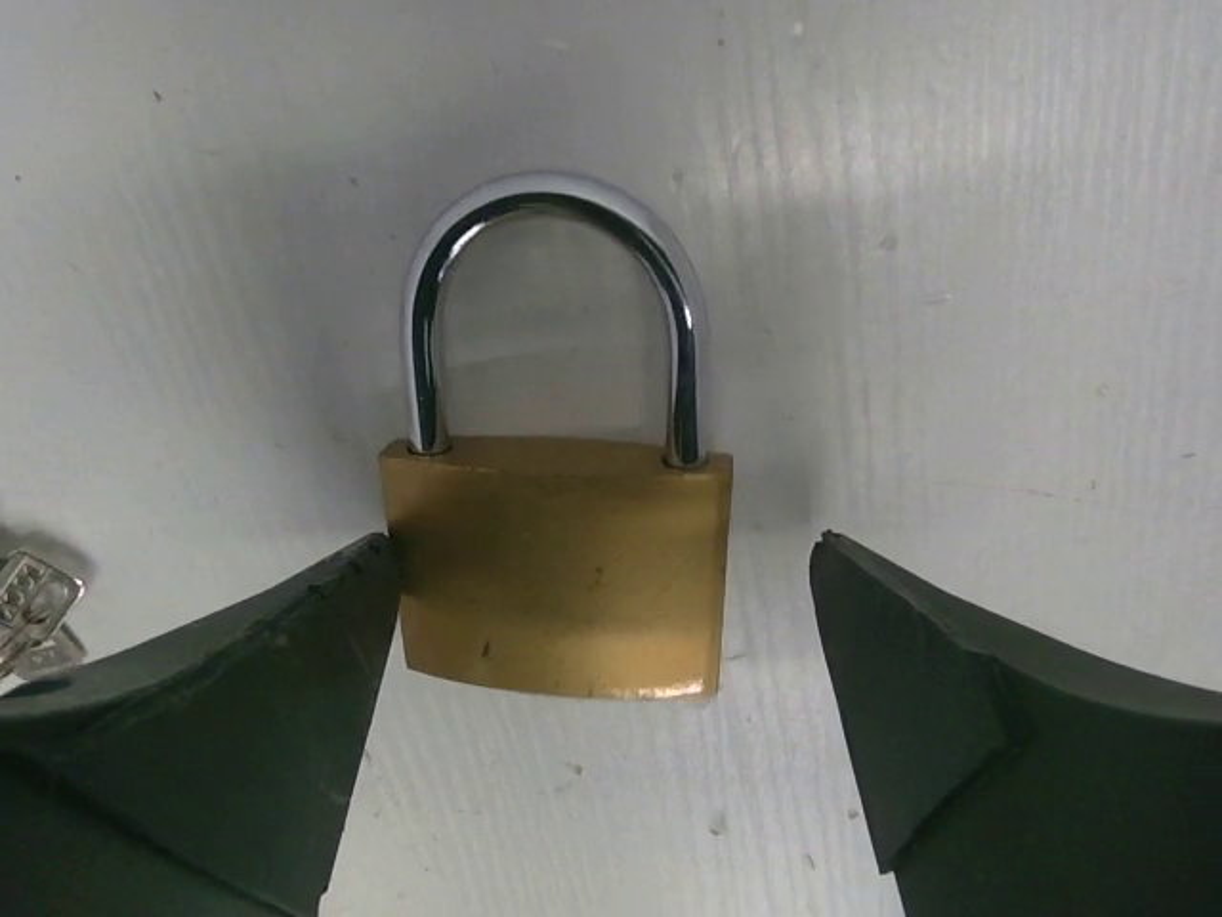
[request] Longest visible extent of the brass padlock located at (x=566, y=558)?
[reply] 10.0 cm
[request] Would the brass padlock located at (x=566, y=558) make it through a 3 cm-wide passage? Reply YES or NO.
[reply] NO
[request] So how far away from us is the brass padlock located at (x=566, y=558) in this picture?
[reply] 14.3 cm
